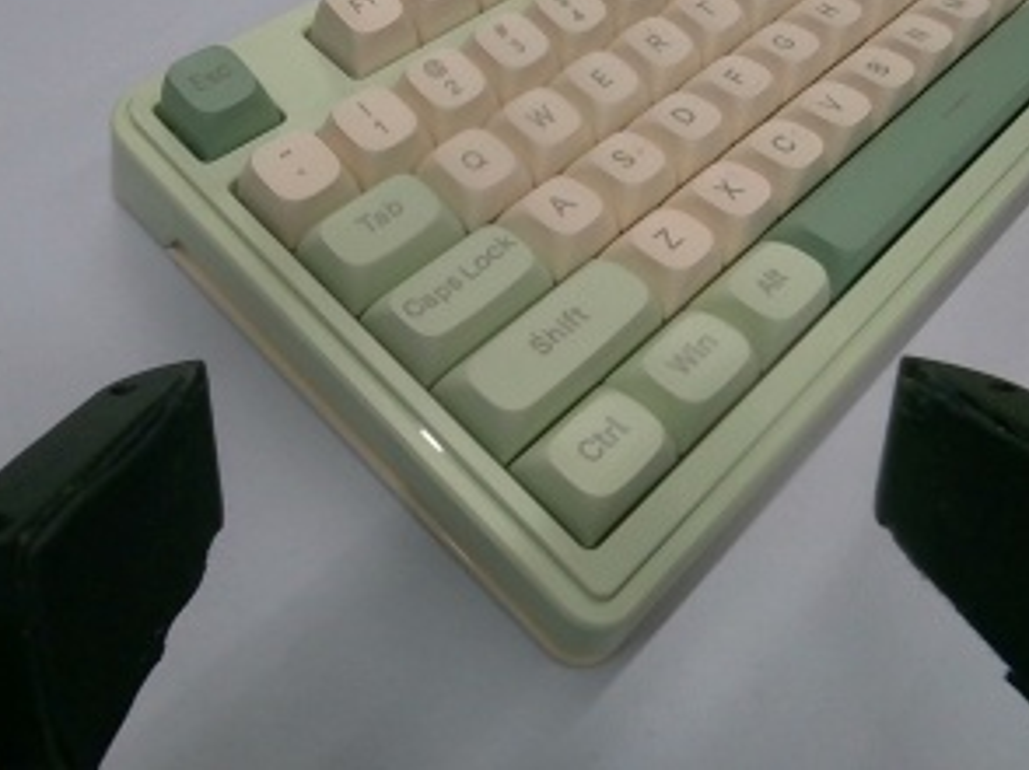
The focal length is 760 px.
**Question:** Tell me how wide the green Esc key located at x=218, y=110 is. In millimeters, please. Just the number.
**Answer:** 19

